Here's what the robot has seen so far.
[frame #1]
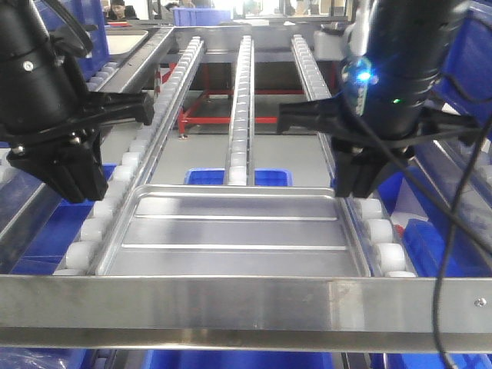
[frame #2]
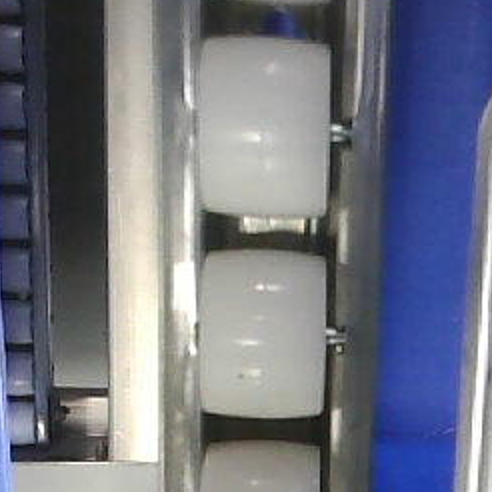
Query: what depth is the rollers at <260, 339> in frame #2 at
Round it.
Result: 0.18 metres
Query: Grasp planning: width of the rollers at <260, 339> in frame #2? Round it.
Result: 0.02 metres
